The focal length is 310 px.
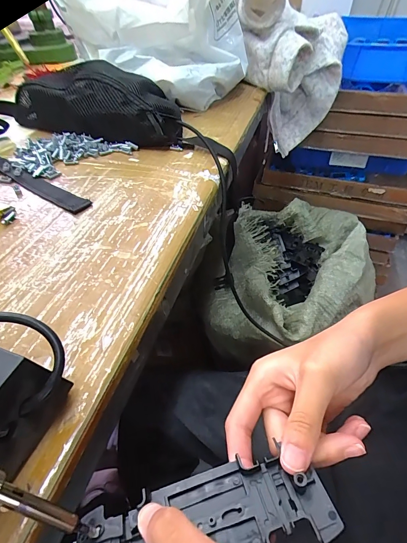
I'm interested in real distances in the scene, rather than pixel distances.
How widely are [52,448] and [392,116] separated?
3.094 ft

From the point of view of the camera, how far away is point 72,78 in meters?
0.455

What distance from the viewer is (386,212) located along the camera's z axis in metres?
0.919

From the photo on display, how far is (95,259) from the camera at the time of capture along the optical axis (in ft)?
0.963

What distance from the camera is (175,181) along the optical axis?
39.3 centimetres

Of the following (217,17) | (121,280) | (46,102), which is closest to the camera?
(121,280)

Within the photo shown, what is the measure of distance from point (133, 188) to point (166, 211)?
0.199 feet

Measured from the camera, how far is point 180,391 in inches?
19.28

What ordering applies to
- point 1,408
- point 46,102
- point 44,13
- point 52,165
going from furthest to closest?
point 44,13 > point 46,102 > point 52,165 > point 1,408

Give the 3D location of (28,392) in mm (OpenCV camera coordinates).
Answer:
(-97, 67, 171)

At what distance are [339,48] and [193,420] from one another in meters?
0.852

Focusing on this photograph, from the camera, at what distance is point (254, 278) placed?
0.560m

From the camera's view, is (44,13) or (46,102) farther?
(44,13)

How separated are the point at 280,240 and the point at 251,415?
0.511 meters

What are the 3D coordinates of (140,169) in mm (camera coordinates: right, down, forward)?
(-83, -136, 413)

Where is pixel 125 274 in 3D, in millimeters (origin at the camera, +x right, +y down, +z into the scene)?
(-71, 2, 283)

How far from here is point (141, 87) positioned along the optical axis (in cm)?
46.6

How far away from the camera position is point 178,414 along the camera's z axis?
1.573 ft

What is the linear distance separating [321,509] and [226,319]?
0.425 m

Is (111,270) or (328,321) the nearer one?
(111,270)

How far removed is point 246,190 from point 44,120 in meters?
0.635

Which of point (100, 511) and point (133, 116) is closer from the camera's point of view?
point (100, 511)

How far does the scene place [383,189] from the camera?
0.880 metres
